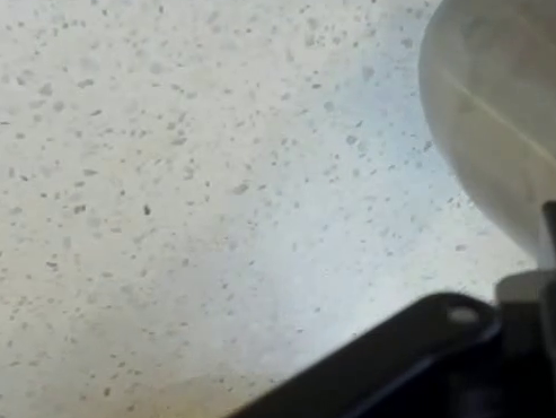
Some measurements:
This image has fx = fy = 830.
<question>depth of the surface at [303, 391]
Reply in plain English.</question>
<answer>The estimated depth of the surface at [303, 391] from the camera is 10.4 centimeters.</answer>
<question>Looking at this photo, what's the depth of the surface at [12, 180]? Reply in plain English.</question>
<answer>Along the camera's viewing axis, the surface at [12, 180] is 31.6 centimeters out.</answer>
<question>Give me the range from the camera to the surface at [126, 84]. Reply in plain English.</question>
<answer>The distance between the lens and the surface at [126, 84] is 31.2 centimeters.</answer>
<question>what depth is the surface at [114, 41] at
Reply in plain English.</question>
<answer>The surface at [114, 41] is at a depth of 30.4 centimeters.</answer>
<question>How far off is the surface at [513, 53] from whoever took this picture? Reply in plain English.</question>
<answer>The surface at [513, 53] appears at a camera distance of 19.5 centimeters.</answer>
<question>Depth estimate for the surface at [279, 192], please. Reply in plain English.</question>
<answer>In camera coordinates, the surface at [279, 192] has a depth of 34.7 centimeters.</answer>
